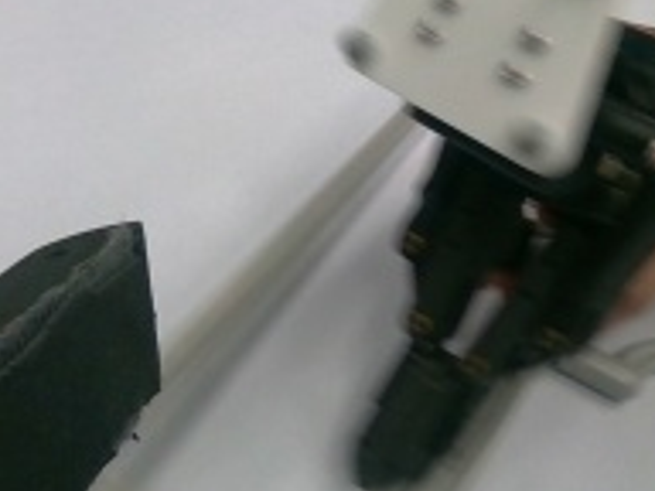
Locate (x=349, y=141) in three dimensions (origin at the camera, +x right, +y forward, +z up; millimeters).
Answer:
(11, 331, 46)

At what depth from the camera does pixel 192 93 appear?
0.341m

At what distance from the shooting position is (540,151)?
0.136m

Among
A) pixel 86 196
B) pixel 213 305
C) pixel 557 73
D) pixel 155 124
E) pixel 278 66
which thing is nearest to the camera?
pixel 557 73

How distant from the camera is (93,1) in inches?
15.10

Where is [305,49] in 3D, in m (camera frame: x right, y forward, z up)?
(-0.010, 0.375, 0.099)

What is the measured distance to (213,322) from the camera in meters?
0.258

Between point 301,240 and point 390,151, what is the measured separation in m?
0.068

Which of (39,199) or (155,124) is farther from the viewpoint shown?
(155,124)

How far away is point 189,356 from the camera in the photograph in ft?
0.817

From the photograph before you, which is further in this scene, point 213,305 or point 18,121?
point 18,121

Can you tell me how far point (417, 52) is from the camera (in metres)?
0.148

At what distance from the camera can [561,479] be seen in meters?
0.228

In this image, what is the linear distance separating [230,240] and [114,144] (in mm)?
70

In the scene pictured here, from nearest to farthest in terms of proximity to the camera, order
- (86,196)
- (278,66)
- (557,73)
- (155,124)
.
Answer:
1. (557,73)
2. (86,196)
3. (155,124)
4. (278,66)

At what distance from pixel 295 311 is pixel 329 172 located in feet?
0.247

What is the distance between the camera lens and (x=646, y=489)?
0.227m

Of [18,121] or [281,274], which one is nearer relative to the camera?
[281,274]

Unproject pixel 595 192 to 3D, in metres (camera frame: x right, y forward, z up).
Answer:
(0.064, 0.170, 0.013)

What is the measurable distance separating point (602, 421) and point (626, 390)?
0.015 metres

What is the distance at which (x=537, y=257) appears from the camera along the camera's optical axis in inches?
7.24

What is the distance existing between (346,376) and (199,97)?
0.514ft

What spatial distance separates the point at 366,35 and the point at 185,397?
0.134 m
